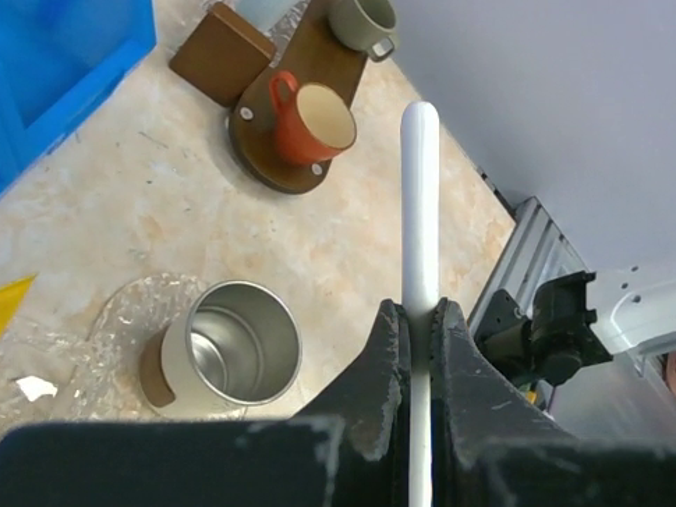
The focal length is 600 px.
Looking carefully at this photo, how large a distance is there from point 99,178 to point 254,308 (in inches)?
5.93

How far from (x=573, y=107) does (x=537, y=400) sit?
0.382 m

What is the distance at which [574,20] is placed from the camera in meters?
0.698

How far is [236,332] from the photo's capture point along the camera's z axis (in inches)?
17.07

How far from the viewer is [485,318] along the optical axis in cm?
66.6

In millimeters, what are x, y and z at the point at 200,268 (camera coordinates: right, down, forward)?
(-103, 11, 477)

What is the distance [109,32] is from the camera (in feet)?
1.466

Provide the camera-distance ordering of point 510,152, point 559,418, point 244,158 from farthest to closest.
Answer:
point 510,152
point 559,418
point 244,158

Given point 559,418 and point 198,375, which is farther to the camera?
point 559,418

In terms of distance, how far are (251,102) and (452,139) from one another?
34.0cm

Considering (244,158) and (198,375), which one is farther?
(244,158)

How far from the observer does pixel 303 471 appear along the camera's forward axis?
33mm

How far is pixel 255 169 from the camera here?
0.513 metres

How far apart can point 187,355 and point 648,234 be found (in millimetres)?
698

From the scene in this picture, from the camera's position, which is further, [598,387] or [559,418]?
[598,387]

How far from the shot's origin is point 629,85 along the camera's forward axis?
0.708 metres

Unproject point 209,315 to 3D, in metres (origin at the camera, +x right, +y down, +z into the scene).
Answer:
(-0.085, 0.042, 0.426)

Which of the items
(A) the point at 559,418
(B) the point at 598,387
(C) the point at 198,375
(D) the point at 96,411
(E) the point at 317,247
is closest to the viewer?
(C) the point at 198,375

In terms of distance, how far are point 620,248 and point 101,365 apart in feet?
2.332

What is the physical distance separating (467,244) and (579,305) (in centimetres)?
19.9

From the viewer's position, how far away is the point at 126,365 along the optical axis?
41.5 centimetres

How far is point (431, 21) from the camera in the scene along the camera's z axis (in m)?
0.787

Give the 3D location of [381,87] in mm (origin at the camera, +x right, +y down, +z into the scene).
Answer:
(53, -201, 722)
